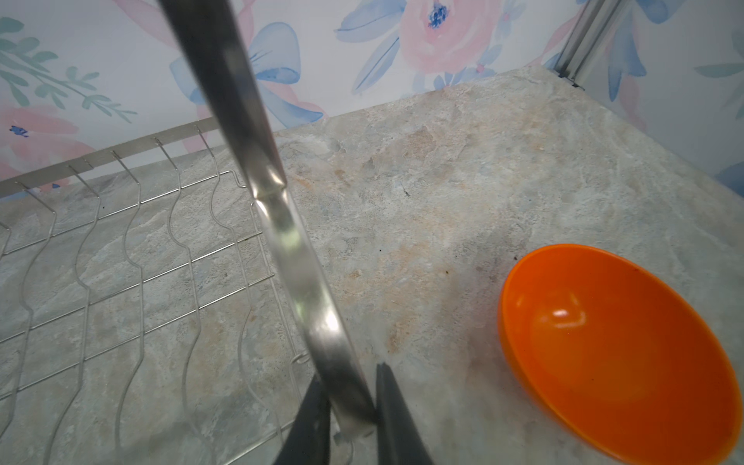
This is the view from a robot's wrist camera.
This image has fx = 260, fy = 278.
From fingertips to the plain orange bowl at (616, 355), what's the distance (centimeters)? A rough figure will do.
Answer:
The gap between the jaw tips and the plain orange bowl at (616, 355) is about 19 cm.
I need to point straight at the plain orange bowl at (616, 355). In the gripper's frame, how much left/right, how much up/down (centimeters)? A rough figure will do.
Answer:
Aligning the claw with the plain orange bowl at (616, 355) in the gripper's own frame takes 17 cm right and 5 cm down.
